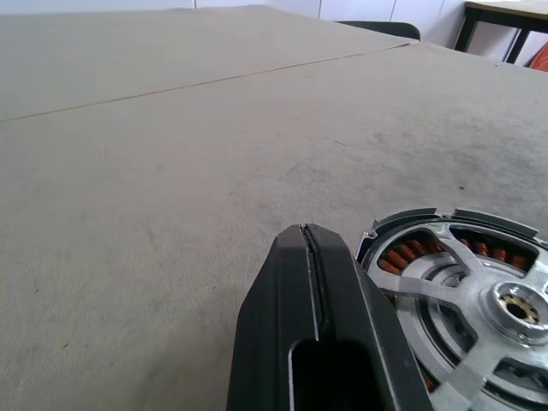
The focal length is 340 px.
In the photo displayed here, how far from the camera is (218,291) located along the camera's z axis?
0.123m

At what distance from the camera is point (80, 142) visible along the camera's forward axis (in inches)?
7.78

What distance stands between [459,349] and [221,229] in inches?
3.88

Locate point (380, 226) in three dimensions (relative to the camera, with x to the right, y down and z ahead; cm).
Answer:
(3.9, 0.7, 12.6)

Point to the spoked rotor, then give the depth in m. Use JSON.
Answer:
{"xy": [479, 295], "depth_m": 0.098}

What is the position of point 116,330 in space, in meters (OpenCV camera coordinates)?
(-0.050, 0.039, 0.106)

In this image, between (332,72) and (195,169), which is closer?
(195,169)

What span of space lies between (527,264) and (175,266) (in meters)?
0.127

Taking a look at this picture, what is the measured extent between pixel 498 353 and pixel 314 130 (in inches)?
7.16

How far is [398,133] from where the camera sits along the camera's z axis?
0.252 meters

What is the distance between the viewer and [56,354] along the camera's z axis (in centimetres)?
9.9

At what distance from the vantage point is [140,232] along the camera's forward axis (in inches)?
5.62

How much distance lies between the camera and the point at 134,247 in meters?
0.136

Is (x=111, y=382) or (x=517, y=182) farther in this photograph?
(x=517, y=182)

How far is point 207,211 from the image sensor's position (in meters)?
0.159

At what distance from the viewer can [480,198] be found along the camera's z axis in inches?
7.66

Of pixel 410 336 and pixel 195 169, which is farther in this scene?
pixel 195 169

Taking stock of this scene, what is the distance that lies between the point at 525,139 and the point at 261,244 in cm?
25.0
